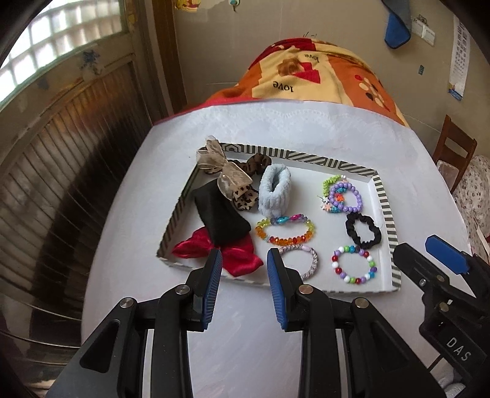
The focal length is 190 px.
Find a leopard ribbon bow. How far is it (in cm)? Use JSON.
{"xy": [211, 159], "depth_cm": 29.1}
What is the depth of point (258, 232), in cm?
26.1
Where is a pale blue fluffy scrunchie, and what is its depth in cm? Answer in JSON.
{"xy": [274, 188], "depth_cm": 26.3}
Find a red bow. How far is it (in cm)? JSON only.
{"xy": [240, 260], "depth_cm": 21.3}
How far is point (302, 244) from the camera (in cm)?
24.6
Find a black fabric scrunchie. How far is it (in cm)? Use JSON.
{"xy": [352, 216], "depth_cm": 26.6}
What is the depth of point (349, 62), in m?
0.437
